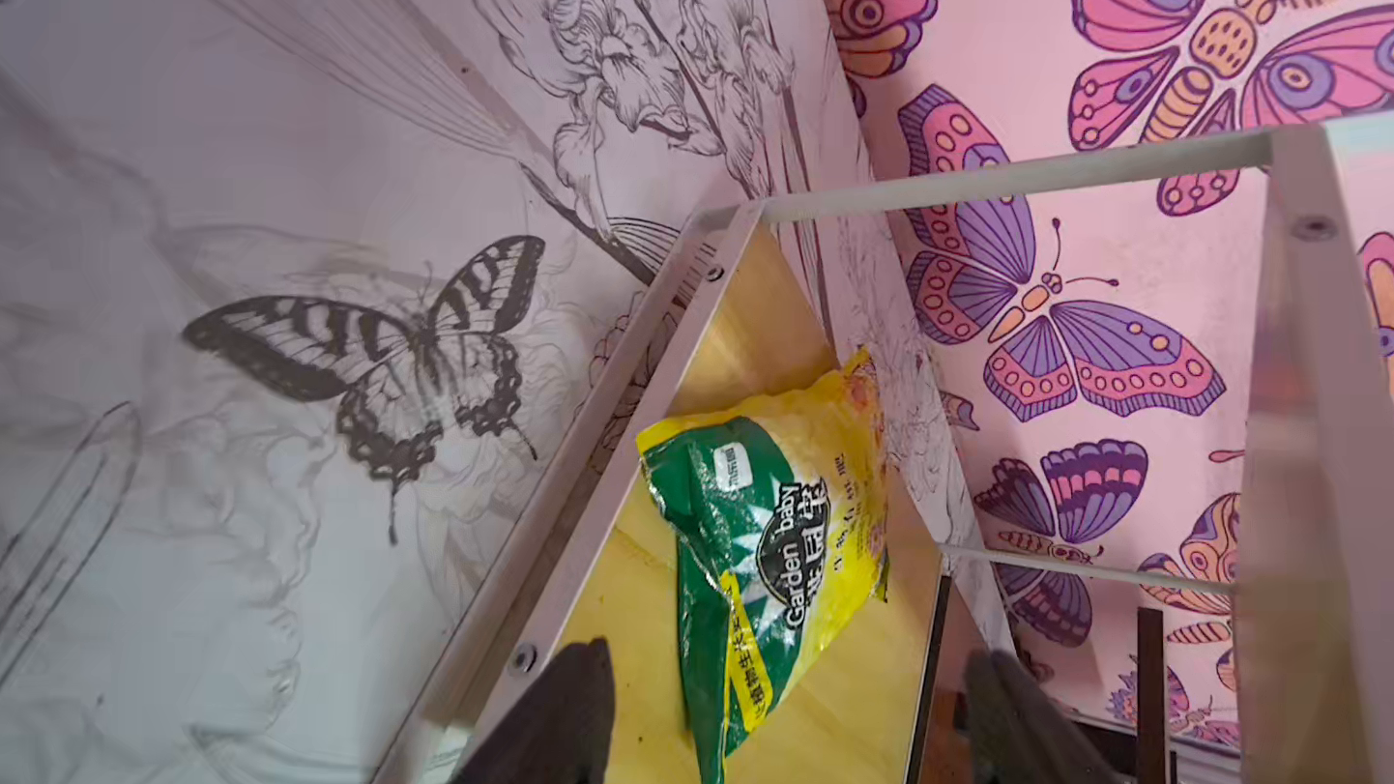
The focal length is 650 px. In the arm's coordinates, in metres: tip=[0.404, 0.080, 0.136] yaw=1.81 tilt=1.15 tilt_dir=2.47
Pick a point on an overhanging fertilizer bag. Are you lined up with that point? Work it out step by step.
Overhanging fertilizer bag: pixel (768, 483)
Spot straight below the gripper: (351, 578)
Offset right in the picture ≈ 0.095 m
Offset up in the picture ≈ 0.014 m
Picture right, in the arm's axes = (cos(yaw), sin(yaw)) = (cos(1.81), sin(1.81)) = (-0.237, 0.972)
Picture up, in the arm's axes = (-sin(yaw), cos(yaw)) = (-0.972, -0.237)
Move = offset right × picture right + offset up × picture up = 0.095 × (-0.237, 0.972) + 0.014 × (-0.972, -0.237) = (-0.036, 0.089) m
Target = tip + move = (0.404, 0.080) + (-0.036, 0.089) = (0.368, 0.169) m
Distance to move = √((-0.036)² + 0.089²) = 0.096 m
Lined up (within 0.02 m)? 0.096 ≥ 0.02, so no
